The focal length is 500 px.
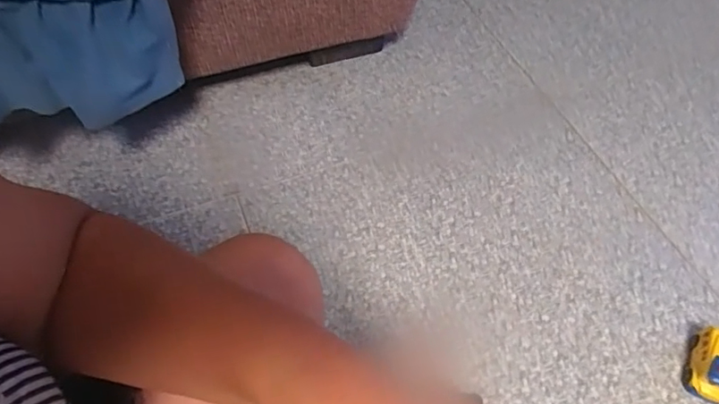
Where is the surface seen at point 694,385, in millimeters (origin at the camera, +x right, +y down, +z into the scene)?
(433, 238, 634)

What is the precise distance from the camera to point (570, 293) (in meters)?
0.726

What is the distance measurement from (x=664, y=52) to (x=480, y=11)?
39.8 cm

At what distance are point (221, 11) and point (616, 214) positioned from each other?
70.4 centimetres

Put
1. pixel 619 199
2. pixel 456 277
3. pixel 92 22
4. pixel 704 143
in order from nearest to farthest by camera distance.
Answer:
pixel 92 22 → pixel 456 277 → pixel 619 199 → pixel 704 143

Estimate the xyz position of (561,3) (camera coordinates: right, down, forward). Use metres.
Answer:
(0.455, -0.447, 1.147)

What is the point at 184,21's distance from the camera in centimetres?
76.5

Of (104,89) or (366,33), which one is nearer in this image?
(104,89)

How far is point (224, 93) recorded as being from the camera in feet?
3.089

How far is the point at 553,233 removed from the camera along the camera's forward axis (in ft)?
2.587

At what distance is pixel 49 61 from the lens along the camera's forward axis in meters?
0.612

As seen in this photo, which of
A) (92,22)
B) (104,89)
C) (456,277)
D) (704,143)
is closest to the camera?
(92,22)

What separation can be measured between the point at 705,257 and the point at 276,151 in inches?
27.98

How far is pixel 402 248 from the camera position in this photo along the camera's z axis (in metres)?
0.759

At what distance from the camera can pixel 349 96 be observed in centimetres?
95.2

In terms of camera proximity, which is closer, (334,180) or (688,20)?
(334,180)

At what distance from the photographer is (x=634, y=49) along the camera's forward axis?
3.489 feet

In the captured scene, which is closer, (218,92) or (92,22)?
(92,22)

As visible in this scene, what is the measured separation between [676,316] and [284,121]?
69.6cm

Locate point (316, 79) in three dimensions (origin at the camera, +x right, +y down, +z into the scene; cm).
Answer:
(-8.4, -23.4, 97.7)

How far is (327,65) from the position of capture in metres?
0.999

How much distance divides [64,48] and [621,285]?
2.658 ft

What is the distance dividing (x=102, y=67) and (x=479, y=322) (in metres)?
0.600
